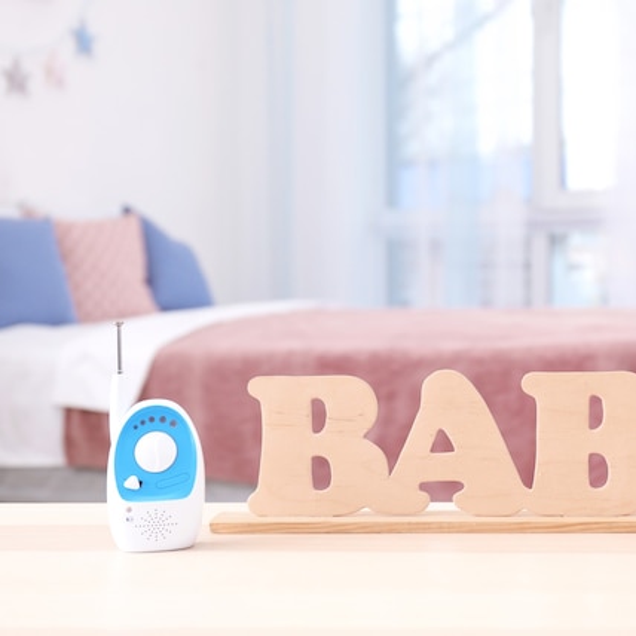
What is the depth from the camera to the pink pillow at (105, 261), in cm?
296.3
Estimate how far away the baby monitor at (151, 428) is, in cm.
81.0
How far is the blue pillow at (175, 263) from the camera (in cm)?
326.8
